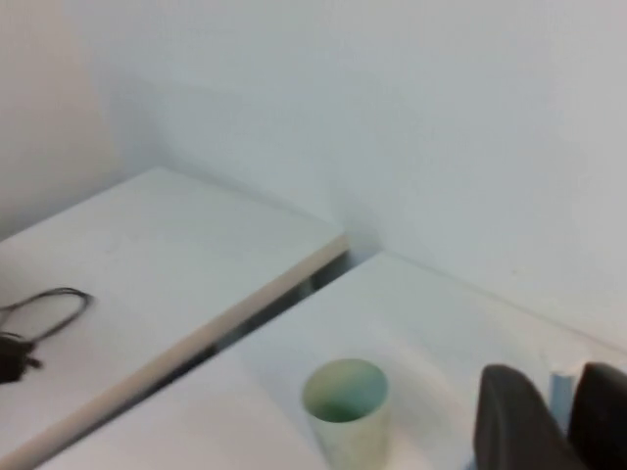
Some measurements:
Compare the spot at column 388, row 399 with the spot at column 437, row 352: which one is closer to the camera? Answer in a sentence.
Of the spot at column 388, row 399 and the spot at column 437, row 352, nearest the camera position is the spot at column 388, row 399.
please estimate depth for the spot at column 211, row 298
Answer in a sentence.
Looking through the camera, the spot at column 211, row 298 is about 86.3 centimetres away.
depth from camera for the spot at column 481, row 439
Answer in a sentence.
In this image, the depth of the spot at column 481, row 439 is roughly 11.3 centimetres.
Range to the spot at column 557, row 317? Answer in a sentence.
The distance from the camera to the spot at column 557, row 317 is 66.0 centimetres.
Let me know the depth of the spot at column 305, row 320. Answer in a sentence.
The spot at column 305, row 320 appears at a camera distance of 76.2 centimetres.
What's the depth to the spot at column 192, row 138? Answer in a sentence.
The spot at column 192, row 138 lies at roughly 119.4 centimetres from the camera.
